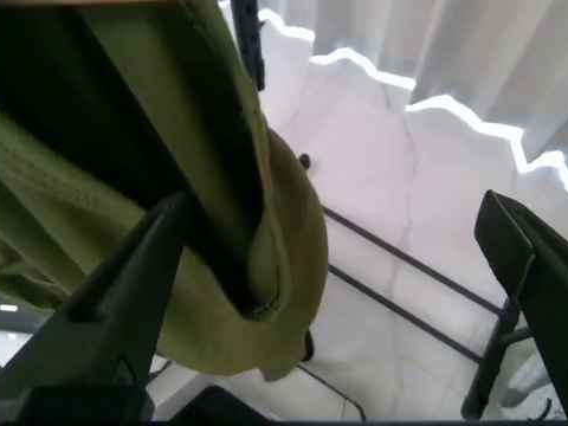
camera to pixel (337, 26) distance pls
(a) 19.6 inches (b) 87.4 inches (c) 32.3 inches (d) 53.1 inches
d
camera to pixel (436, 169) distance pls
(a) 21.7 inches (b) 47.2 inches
b
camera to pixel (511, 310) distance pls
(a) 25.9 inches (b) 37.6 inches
b
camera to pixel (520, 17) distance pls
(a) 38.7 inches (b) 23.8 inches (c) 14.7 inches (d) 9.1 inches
a
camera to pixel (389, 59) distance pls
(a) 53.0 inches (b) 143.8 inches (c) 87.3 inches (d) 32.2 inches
a
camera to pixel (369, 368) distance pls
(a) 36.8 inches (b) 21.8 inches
a
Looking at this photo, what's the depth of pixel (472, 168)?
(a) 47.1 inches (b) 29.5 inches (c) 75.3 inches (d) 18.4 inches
a
